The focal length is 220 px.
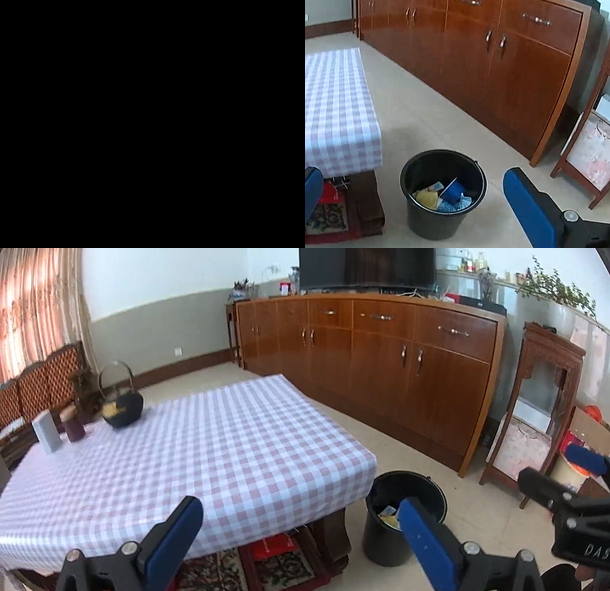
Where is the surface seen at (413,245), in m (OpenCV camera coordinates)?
(-0.128, 0.410, 0.631)

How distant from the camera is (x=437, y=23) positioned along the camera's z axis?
1.235 metres

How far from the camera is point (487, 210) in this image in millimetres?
802

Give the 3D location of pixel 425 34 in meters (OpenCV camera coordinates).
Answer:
(-0.201, -0.599, 1.359)

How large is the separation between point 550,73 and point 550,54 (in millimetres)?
80

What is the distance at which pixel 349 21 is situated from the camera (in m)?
2.455

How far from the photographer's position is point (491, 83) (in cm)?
110.0

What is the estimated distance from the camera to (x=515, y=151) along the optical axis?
111.6 centimetres

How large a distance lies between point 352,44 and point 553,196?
7.859ft

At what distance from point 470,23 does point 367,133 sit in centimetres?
90.4

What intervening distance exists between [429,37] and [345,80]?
940 millimetres

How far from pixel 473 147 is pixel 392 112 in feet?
1.662

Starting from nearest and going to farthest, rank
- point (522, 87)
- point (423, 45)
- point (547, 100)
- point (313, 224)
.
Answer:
1. point (313, 224)
2. point (547, 100)
3. point (522, 87)
4. point (423, 45)

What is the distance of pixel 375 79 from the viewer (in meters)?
1.503

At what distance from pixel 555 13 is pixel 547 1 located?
0.062 meters

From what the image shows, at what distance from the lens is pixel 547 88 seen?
34.28 inches

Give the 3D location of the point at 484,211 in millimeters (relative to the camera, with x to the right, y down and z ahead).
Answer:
(117, 341, 796)

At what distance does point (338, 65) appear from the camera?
0.589m

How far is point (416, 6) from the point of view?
1.323m

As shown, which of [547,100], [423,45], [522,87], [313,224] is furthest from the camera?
[423,45]

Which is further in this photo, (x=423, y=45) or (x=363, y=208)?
(x=423, y=45)

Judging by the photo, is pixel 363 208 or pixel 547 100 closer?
pixel 363 208

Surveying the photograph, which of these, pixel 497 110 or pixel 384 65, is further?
pixel 384 65
